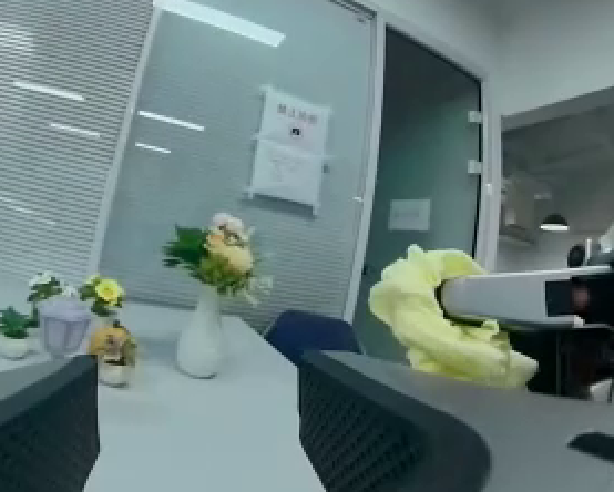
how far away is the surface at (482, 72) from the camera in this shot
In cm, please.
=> Roughly 208.8 centimetres.
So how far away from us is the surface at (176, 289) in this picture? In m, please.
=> Somewhere near 1.210 metres.
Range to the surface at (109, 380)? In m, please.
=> Looks like 0.513 metres.
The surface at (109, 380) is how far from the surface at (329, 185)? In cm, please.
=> Somewhere around 120.8 centimetres.
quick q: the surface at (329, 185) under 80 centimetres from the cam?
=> no
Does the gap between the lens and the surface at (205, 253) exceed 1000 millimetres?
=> no
